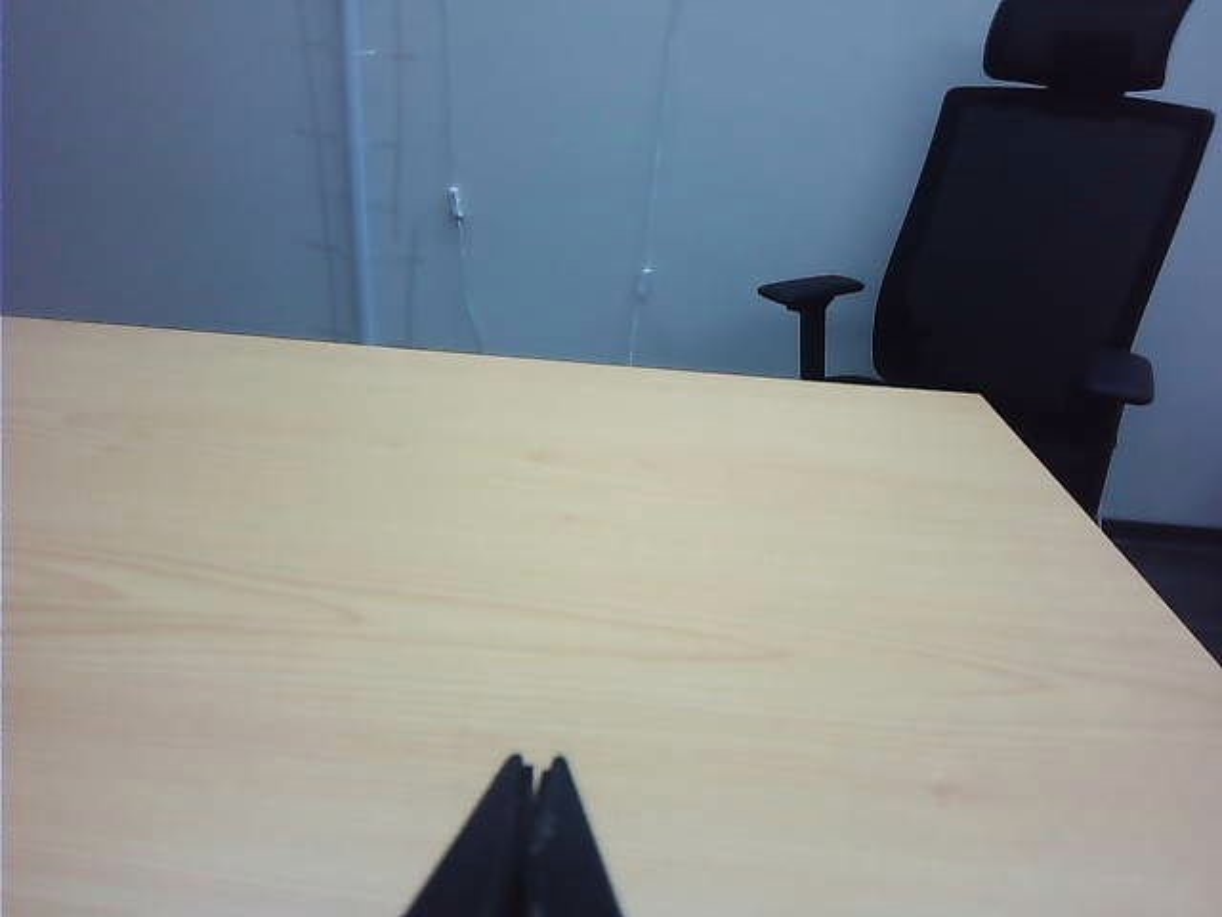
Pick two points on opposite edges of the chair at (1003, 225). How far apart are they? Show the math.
True span ≈ 43.8 cm
Edges: (911, 205), (1161, 261)
Span in the image = √((1161 − 911)² + (261 − 205)²) = 256 px
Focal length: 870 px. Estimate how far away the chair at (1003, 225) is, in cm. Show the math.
Depth = focal length × true span / span in the image = 870 × 43.8 / 256 = 148.9 cm
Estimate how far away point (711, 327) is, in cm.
185.5
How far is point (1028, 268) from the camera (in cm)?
144.4
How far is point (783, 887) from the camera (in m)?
0.279
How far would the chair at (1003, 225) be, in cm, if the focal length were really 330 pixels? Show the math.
Depth = focal length × true span / span in the image = 330 × 43.8 / 256 = 56.5 cm
